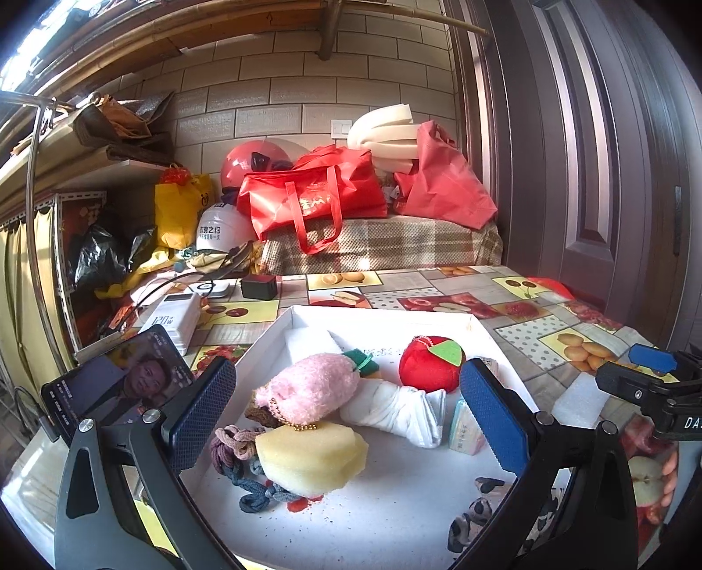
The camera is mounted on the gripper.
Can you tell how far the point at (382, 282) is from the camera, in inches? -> 22.9 inches.
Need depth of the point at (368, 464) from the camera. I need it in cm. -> 16.6 centimetres.
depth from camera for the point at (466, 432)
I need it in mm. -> 161 millimetres.
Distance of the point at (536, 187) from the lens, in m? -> 0.730 metres.
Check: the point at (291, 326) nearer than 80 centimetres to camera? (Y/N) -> Y.
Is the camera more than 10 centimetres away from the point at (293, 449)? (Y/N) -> Y.
